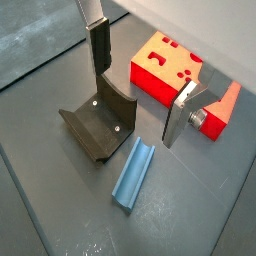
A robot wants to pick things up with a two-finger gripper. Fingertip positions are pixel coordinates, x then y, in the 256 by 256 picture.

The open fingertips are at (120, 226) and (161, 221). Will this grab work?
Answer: No

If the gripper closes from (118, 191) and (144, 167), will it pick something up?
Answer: No

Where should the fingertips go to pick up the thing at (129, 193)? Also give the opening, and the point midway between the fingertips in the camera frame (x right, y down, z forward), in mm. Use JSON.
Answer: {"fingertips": [[120, 164], [149, 184]], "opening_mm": 60, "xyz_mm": [18, 65, 292]}

